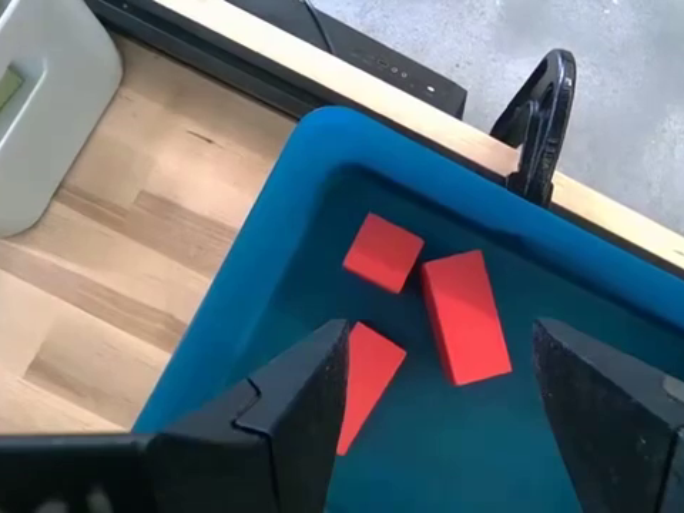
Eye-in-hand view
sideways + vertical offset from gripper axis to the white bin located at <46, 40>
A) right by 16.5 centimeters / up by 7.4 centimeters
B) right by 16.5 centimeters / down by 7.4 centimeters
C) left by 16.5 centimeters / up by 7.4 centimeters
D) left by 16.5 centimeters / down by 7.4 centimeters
C
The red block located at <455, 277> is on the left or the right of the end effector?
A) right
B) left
A
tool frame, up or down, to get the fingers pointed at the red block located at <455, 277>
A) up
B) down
B
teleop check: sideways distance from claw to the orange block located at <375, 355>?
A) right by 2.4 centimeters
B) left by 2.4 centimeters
B
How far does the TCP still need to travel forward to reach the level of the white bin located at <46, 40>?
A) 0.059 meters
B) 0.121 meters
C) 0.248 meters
B
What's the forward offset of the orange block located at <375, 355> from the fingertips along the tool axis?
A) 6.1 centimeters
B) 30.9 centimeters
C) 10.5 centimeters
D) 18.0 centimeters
C
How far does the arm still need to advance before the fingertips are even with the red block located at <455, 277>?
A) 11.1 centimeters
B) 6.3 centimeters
A
